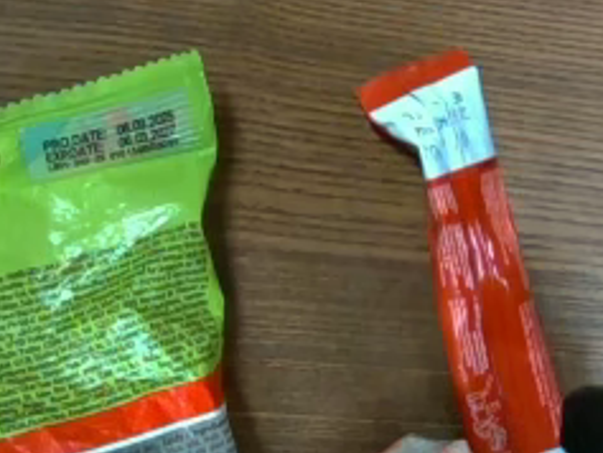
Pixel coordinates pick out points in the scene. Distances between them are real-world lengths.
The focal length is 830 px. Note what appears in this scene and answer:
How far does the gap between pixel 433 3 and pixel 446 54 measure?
0.016 m

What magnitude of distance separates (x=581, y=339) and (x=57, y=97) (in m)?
0.165

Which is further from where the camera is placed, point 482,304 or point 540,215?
point 540,215

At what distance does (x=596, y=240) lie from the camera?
256mm

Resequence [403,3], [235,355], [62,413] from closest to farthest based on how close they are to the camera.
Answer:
[62,413]
[235,355]
[403,3]

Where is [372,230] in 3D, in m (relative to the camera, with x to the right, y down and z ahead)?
(0.019, 0.002, 0.236)

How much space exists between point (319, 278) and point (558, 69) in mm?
95

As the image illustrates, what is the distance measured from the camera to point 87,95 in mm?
188

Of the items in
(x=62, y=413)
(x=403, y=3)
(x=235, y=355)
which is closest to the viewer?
(x=62, y=413)

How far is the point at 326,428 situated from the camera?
0.747 ft

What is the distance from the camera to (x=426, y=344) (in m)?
0.238

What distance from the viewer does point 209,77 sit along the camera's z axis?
226 mm

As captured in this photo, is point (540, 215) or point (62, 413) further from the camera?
point (540, 215)

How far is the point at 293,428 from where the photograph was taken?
0.738 ft

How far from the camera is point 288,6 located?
9.22 inches

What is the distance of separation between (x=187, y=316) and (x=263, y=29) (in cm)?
8.5

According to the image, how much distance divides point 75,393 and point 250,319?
0.057 meters

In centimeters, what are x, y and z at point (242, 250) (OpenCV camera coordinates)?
(-1.7, 0.7, 22.5)

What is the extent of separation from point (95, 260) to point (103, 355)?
0.072 feet

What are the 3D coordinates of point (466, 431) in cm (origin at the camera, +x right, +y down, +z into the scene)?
(4.5, 5.7, 23.3)

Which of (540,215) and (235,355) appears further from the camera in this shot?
(540,215)

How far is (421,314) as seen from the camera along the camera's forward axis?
23.8 cm

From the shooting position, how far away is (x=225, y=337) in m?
0.221
